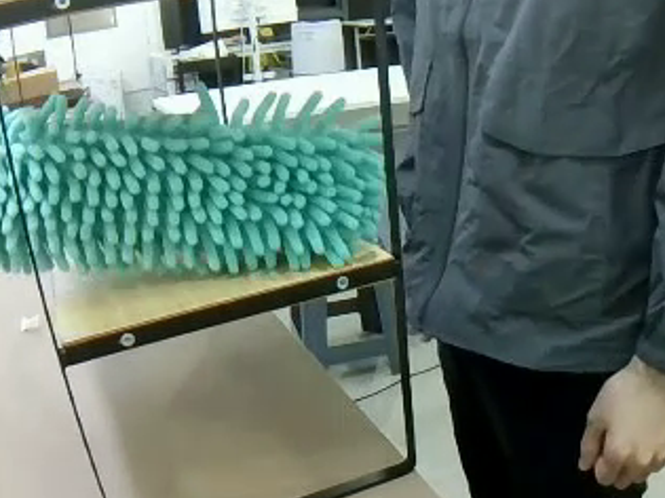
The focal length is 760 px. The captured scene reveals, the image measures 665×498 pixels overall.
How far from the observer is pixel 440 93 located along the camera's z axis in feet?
2.275

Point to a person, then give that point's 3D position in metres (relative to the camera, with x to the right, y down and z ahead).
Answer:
(621, 110), at (0.219, -0.109, 0.549)

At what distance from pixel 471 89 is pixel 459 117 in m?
0.034

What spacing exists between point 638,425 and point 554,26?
1.010 ft

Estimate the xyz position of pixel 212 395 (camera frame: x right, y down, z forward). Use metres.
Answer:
(-0.105, 0.125, 0.644)

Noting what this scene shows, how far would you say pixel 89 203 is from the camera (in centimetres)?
42.5

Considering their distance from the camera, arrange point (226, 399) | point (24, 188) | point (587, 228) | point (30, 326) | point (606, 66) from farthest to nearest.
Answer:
point (30, 326) > point (226, 399) > point (587, 228) > point (606, 66) > point (24, 188)

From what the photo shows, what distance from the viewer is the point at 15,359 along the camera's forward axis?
2.428 feet

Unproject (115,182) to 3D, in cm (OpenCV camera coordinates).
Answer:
(-12.5, -3.9, 42.5)

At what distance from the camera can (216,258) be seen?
45.2 centimetres

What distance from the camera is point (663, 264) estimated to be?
50.7 centimetres

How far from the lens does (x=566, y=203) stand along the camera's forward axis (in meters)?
0.587

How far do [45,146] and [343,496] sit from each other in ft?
0.979

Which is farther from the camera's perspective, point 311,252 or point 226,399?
point 226,399

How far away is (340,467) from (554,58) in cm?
34.5

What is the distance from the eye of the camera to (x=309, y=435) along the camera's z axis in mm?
572

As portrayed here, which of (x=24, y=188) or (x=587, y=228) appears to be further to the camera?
(x=587, y=228)

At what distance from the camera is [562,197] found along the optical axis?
587mm
